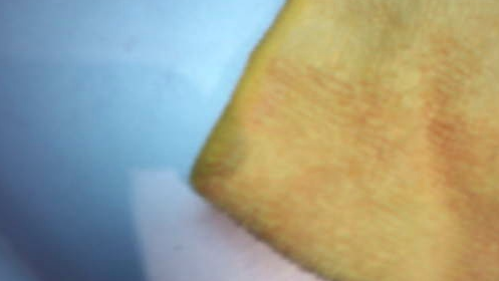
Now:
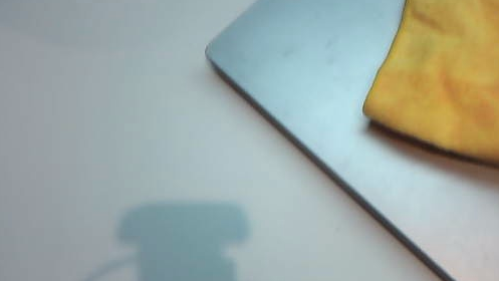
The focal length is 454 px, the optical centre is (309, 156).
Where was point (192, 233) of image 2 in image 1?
out of view
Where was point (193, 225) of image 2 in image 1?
out of view
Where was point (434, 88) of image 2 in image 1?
[410, 145]
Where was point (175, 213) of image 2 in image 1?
out of view
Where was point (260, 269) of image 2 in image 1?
out of view
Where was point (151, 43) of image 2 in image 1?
out of view
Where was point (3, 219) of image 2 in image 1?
out of view
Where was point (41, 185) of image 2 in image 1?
out of view
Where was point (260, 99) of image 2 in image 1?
out of view
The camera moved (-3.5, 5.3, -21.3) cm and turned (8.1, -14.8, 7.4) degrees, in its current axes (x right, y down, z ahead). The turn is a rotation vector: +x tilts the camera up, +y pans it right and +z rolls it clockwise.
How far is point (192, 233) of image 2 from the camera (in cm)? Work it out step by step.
Same point in image 1: out of view, so can't triangulate
Estimated depth ~ 34.0 cm
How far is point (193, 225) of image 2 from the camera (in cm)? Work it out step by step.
Same point in image 1: out of view, so can't triangulate
Estimated depth ~ 34.1 cm
